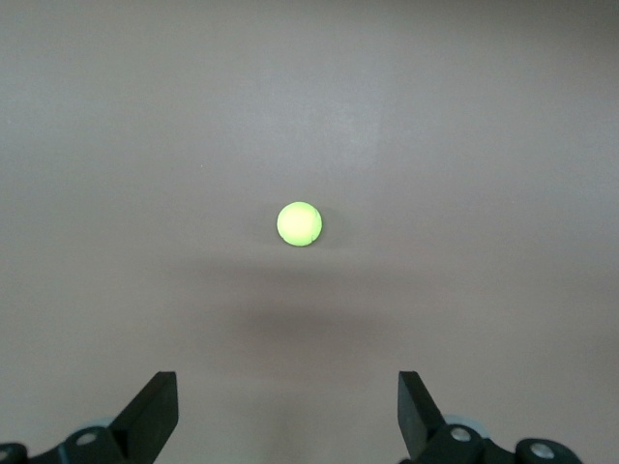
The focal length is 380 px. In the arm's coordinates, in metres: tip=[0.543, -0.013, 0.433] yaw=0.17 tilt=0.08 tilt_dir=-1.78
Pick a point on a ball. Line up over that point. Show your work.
Ball: at (299, 222)
Going straight down, the gripper lands at: (313, 234)
Offset right in the image ≈ -0.020 m
Offset up in the image ≈ 0.020 m
Image right, in the arm's axes = (cos(yaw), sin(yaw)) = (cos(0.17), sin(0.17)) = (0.986, 0.169)
Image up, in the arm's axes = (-sin(yaw), cos(yaw)) = (-0.169, 0.986)
Move = offset right × image right + offset up × image up = -0.020 × (0.986, 0.169) + 0.020 × (-0.169, 0.986) = (-0.023, 0.016) m
New position = tip + move = (0.543, -0.013) + (-0.023, 0.016) = (0.520, 0.003) m
Length of the move = √((-0.023)² + 0.016²) = 0.028 m
Already lined up (within 0.02 m)? 0.028 ≥ 0.02, so no
